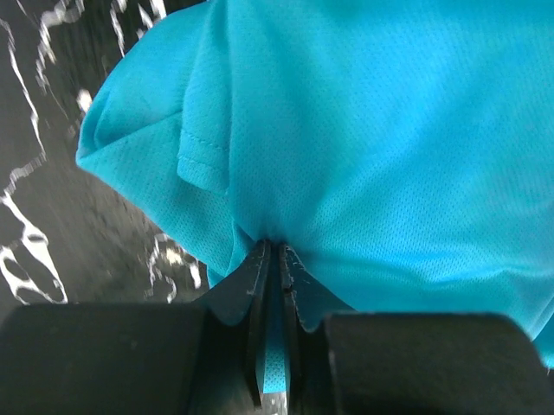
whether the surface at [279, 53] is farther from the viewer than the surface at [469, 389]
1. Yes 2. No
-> 1. Yes
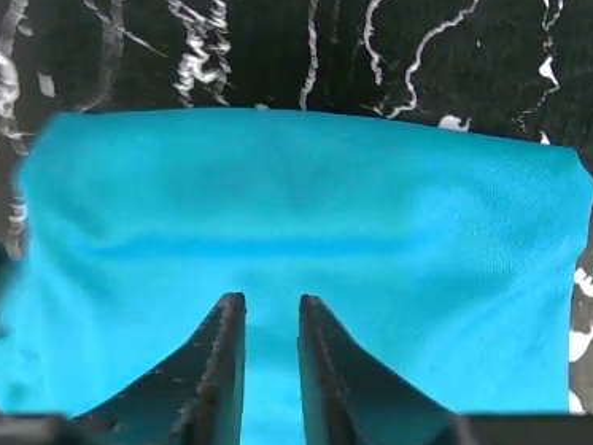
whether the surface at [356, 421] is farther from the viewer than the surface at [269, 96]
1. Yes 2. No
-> 2. No
